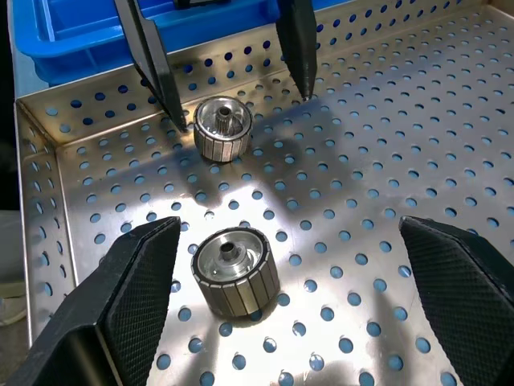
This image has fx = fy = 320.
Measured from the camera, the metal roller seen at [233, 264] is fourteen centimetres away.
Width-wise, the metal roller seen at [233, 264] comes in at three centimetres.
